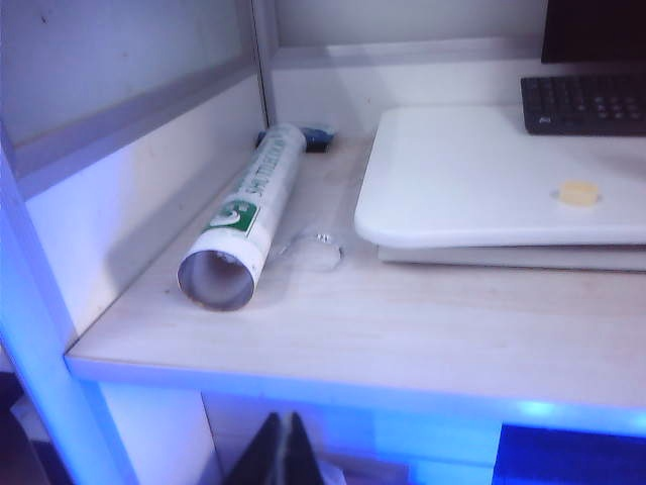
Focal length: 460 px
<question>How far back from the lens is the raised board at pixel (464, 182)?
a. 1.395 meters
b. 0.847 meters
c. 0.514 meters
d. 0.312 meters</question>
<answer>c. 0.514 meters</answer>
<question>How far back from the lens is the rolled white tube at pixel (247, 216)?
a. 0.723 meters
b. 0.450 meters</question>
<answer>b. 0.450 meters</answer>
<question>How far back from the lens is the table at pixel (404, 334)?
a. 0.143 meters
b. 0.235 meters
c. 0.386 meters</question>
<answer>c. 0.386 meters</answer>
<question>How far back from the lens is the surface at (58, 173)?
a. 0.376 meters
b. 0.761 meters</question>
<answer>a. 0.376 meters</answer>
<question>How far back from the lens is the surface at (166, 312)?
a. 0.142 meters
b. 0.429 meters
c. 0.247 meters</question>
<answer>b. 0.429 meters</answer>
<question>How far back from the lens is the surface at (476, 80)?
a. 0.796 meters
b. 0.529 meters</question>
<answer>a. 0.796 meters</answer>
